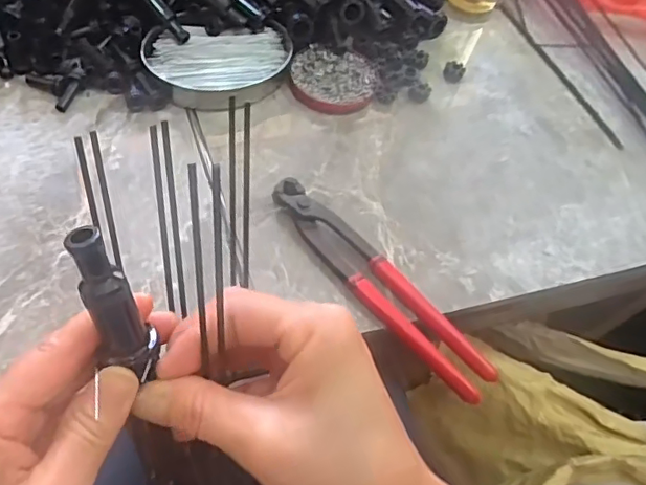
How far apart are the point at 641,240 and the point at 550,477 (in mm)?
209

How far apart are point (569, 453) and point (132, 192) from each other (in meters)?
0.470

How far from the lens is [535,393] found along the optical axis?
22.67 inches

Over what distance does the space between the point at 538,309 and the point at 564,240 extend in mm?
99

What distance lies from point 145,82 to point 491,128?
314 millimetres

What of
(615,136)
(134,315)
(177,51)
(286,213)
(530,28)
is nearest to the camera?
(134,315)

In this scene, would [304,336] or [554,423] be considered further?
[554,423]

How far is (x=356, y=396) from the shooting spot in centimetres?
23.7

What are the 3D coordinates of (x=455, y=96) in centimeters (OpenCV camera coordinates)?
(11.9, -13.7, 56.6)

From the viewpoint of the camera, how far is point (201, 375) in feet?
0.808

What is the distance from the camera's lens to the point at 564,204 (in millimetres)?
519

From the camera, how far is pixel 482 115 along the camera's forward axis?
0.563 meters

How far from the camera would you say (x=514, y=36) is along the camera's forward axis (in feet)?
2.102

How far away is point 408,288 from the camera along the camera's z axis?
0.425 metres

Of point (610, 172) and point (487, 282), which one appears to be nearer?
point (487, 282)

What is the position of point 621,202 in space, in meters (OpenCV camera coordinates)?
(0.241, -0.035, 0.531)

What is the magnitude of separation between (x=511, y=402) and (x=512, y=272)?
16.7 cm

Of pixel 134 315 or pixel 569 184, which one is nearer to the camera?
pixel 134 315

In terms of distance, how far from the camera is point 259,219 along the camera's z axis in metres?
0.444

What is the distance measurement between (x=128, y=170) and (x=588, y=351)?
45.2 centimetres

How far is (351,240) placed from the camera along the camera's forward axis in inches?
17.51

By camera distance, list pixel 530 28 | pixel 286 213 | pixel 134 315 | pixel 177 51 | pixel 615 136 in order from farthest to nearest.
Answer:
pixel 530 28 → pixel 615 136 → pixel 177 51 → pixel 286 213 → pixel 134 315

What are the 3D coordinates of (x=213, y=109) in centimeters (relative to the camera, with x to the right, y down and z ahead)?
(-10.0, -11.9, 50.3)
